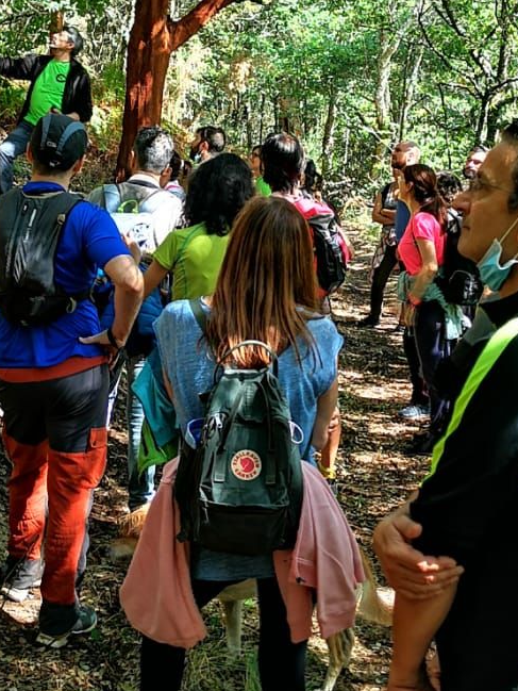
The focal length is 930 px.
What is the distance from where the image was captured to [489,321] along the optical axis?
2012mm

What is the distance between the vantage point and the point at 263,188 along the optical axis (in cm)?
644

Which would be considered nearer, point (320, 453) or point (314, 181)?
point (320, 453)

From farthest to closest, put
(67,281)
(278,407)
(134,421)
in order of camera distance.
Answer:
(134,421) > (67,281) > (278,407)

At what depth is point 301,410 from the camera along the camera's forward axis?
277 centimetres

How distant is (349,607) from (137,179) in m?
3.56

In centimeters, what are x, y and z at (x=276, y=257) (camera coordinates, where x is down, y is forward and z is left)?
(-26, 262, -5)

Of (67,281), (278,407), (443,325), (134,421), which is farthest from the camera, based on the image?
(443,325)

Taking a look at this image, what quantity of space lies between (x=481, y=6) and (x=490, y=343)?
47.8 feet

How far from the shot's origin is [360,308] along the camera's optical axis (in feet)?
41.8

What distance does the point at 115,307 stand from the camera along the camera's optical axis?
3706mm

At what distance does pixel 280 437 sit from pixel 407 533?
73 centimetres

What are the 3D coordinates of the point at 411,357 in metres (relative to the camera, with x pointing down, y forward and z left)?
(0.08, 8.03, -1.30)

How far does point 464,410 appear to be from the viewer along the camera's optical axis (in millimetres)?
1802

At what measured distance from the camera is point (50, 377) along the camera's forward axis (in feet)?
11.8

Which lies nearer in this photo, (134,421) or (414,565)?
(414,565)

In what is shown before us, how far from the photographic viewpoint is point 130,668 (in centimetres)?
401

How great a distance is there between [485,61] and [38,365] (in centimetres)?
1434

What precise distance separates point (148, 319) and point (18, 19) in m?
9.55

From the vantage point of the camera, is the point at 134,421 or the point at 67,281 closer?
the point at 67,281

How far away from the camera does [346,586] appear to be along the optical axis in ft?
8.79

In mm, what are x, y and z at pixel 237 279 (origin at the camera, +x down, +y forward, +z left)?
(-194, 2638, 61)

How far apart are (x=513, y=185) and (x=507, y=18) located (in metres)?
9.65
